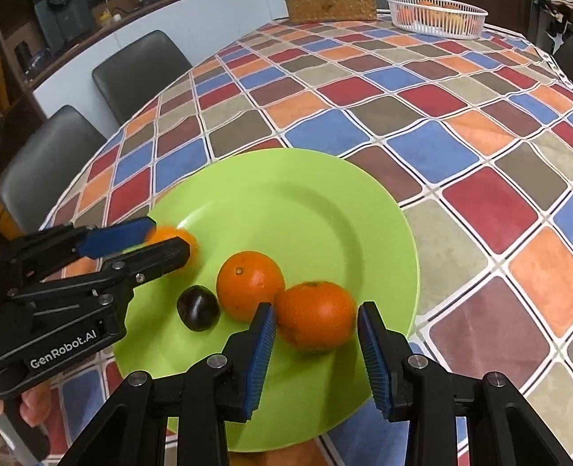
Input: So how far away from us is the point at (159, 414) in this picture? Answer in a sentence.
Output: The camera is separated from the point at (159, 414) by 0.065 m.
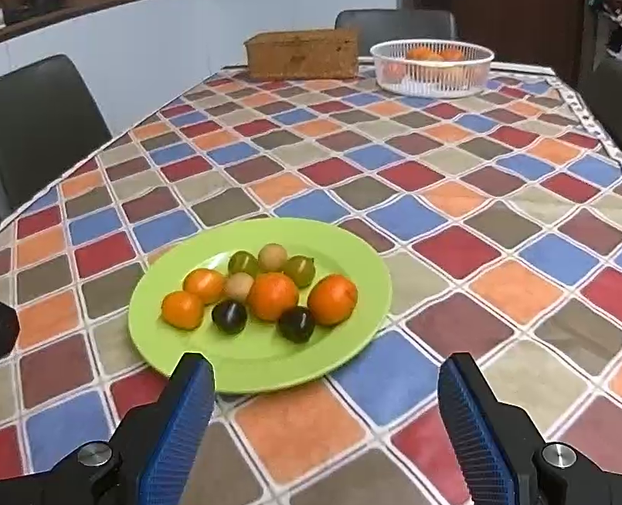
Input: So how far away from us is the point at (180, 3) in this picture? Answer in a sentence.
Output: The camera is separated from the point at (180, 3) by 1.750 m.
